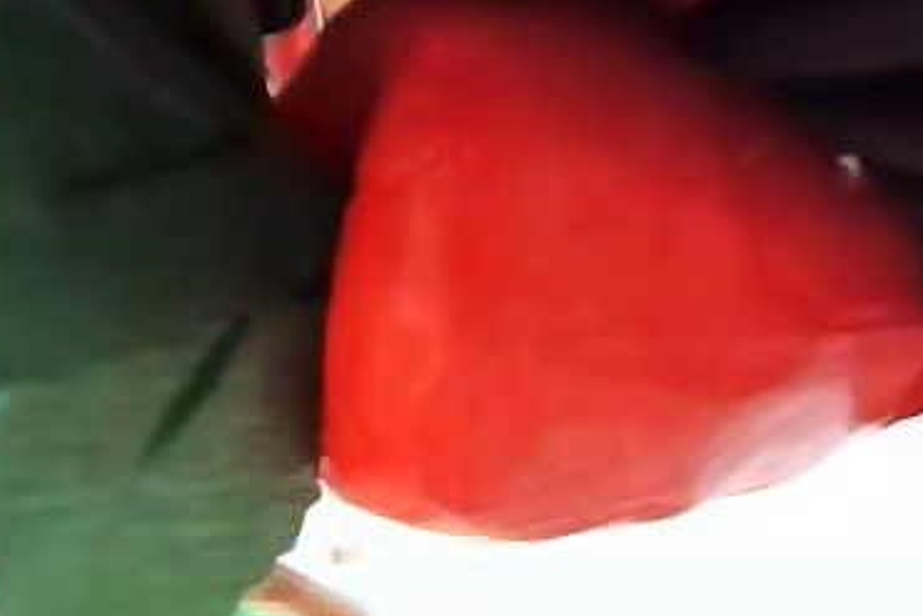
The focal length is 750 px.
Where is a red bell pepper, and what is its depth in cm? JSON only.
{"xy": [614, 263], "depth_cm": 7.5}
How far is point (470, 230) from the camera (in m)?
0.072
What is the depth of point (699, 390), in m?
0.080
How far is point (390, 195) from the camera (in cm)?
7.2
